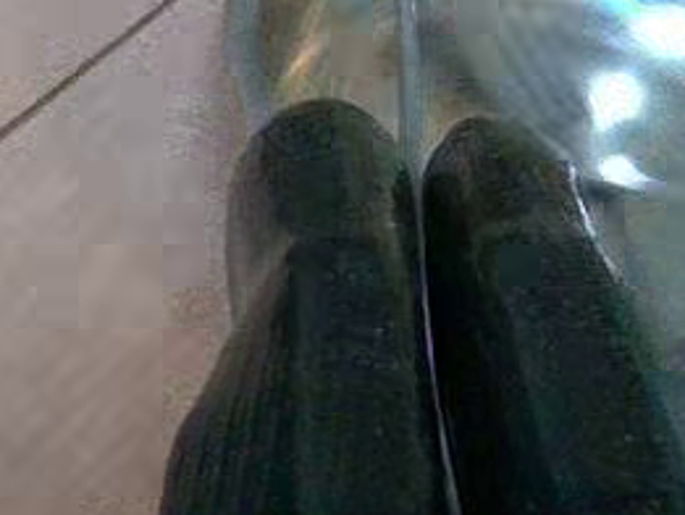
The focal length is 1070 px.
(1) What's the camera depth reading for the spot at pixel (103, 306) in centimetres? Round it. Don't use digits.
Solution: seventeen centimetres
(2) how much further is the spot at pixel (56, 408) than the spot at pixel (174, 479) from the cam
I need it in centimetres. Round it. Don't use digits.
Solution: nine centimetres
(3) what depth is the spot at pixel (1, 151) at
I need it in centimetres. Round it. Don't use digits.
Solution: eighteen centimetres
(4) In this image, is the spot at pixel (143, 340) over 30 centimetres away from the camera? Reply YES or NO.
Solution: NO
(5) So how far away from us is the spot at pixel (505, 348) in this picture in centimetres? Round it. Don't use digits.
Solution: seven centimetres
(6) How far back from the lens is the spot at pixel (568, 14) in centimetres? Round it. Don't use digits.
Solution: twenty-three centimetres
